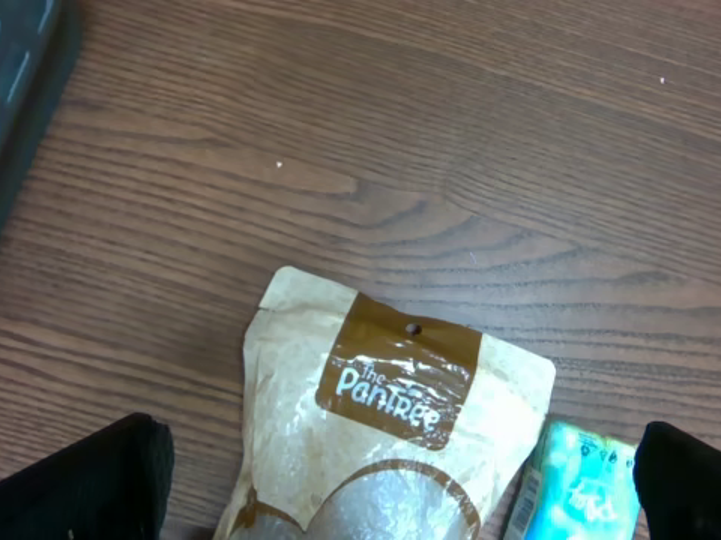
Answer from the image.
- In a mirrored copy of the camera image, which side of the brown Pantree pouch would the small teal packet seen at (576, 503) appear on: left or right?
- left
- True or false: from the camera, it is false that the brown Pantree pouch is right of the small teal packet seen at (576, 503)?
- true
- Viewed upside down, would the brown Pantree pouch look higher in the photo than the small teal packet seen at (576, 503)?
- no
